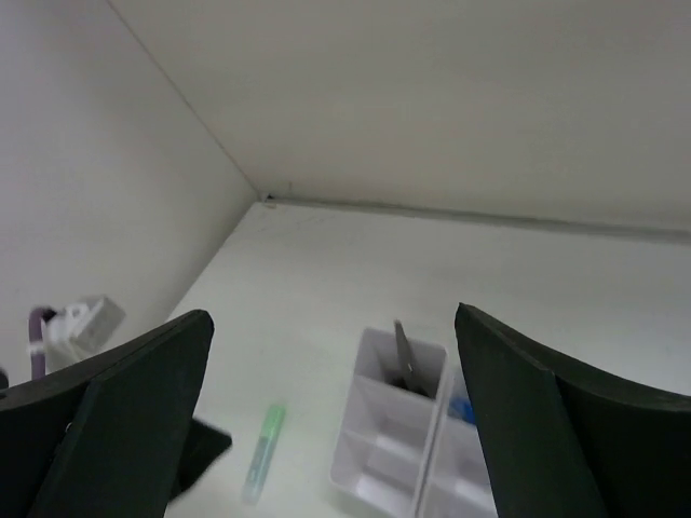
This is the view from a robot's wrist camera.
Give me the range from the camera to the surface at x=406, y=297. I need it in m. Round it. 0.61
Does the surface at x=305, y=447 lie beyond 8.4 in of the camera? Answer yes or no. yes
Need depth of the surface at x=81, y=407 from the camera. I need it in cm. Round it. 8
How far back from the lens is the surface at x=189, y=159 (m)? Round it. 0.83
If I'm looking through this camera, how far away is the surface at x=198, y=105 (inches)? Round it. 31
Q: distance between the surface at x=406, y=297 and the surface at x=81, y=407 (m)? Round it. 0.55
